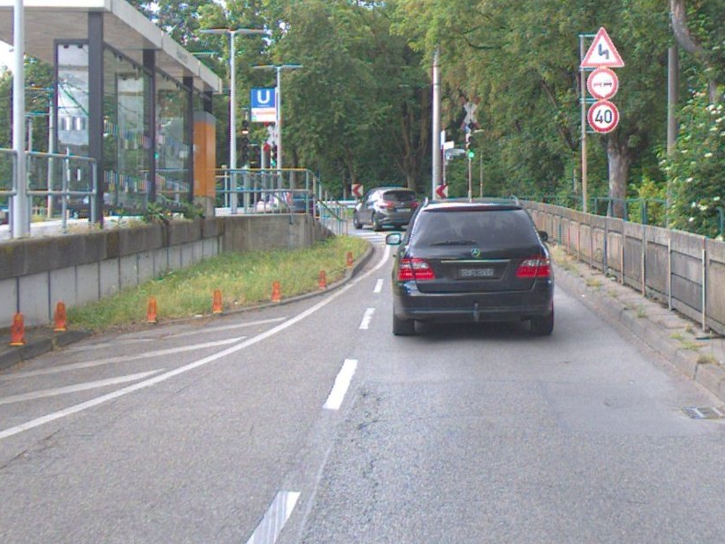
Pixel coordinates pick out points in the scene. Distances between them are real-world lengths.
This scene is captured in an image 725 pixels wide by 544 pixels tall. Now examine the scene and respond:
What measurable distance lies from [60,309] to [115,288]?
4673mm

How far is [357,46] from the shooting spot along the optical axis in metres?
71.2

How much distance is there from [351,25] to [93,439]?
63650 millimetres

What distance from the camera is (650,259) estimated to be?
18.3 meters

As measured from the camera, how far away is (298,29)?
221ft

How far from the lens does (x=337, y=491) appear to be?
7.61m

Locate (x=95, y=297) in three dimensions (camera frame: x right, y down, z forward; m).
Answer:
(-3.35, 0.30, 18.32)

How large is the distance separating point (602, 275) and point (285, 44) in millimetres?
47263

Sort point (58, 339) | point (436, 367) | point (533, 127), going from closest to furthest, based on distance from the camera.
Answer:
point (436, 367) < point (58, 339) < point (533, 127)

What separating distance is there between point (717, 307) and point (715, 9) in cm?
1482

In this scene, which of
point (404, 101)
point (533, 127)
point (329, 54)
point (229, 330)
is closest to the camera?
point (229, 330)

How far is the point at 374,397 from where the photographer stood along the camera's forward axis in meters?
11.0

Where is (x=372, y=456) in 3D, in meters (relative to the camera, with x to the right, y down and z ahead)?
(0.06, 1.06, 8.60)

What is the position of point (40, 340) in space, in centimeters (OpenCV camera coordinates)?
(-315, 62, 1430)

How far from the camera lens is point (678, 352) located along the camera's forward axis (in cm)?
1307

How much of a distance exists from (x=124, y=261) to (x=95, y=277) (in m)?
1.61

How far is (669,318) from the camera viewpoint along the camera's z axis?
15.8 metres

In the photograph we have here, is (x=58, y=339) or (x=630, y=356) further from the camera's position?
(x=58, y=339)

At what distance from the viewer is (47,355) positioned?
46.0 ft

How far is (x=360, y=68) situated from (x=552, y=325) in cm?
5913

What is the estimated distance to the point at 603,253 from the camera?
23153 mm

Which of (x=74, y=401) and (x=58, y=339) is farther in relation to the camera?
(x=58, y=339)

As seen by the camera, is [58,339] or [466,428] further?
[58,339]
